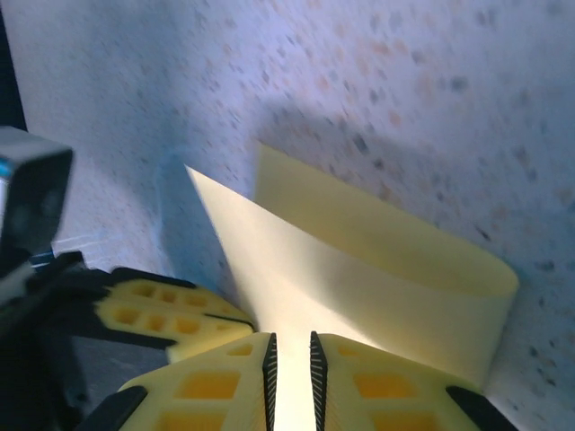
Would you say the spot at (296,281) or the spot at (524,411) is farther from the camera?
=> The spot at (296,281) is deeper.
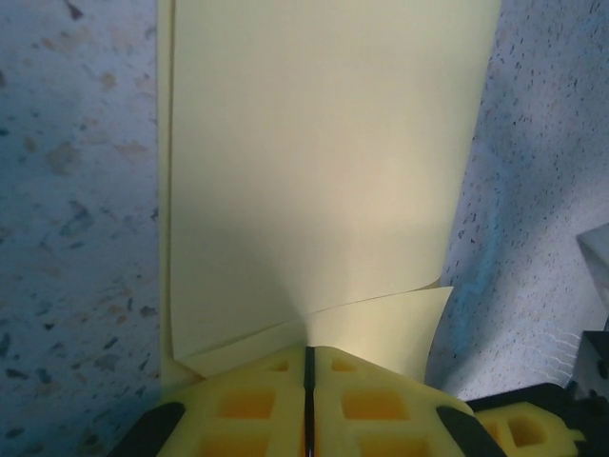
Would you say the spot at (442,93) or the spot at (472,170) is farther from the camera?
=> The spot at (472,170) is deeper.
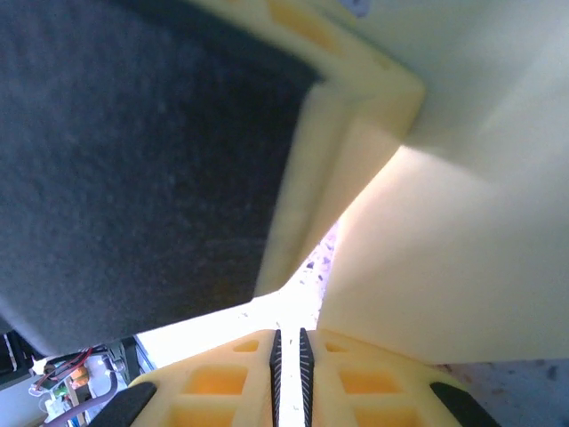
Would you say the spot at (135,35) or the spot at (340,362) is farther from the camera?
=> The spot at (340,362) is deeper.
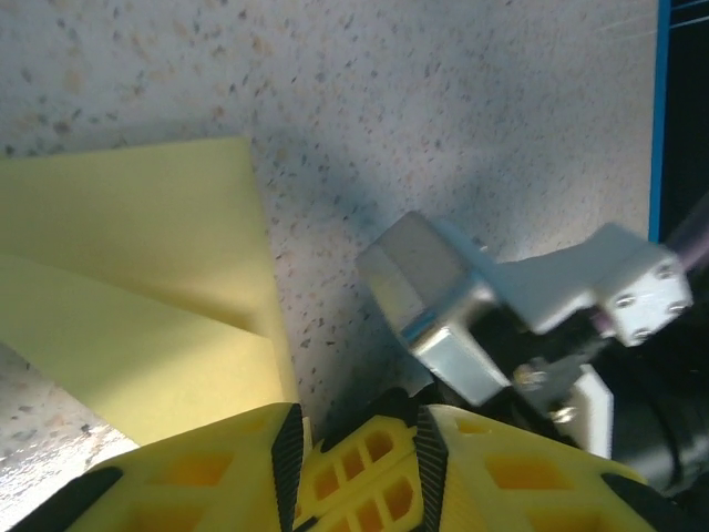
Would you say the spot at (557,362) or the spot at (312,267) is farther from the camera?
=> The spot at (312,267) is deeper.
